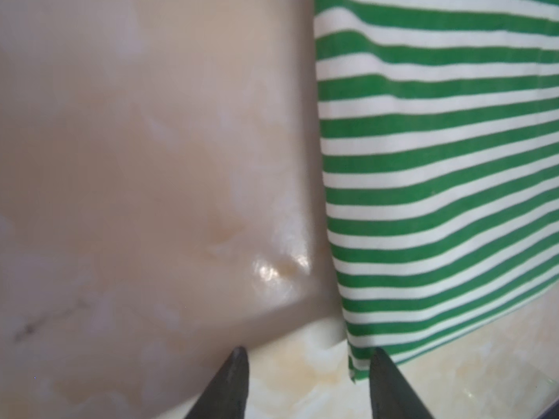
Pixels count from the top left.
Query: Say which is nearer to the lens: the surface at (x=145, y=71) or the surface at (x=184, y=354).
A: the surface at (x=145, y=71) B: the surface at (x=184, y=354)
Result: A
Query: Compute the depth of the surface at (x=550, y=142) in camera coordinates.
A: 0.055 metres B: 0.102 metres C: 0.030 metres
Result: B
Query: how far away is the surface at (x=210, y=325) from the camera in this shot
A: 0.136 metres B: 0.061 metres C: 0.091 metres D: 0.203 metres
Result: C
